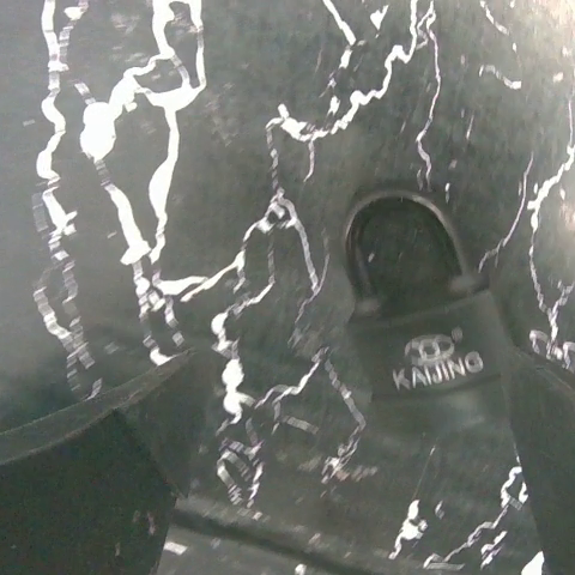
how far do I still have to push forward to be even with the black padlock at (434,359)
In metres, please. 0.012
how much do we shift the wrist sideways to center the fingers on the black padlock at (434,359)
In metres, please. right 0.031
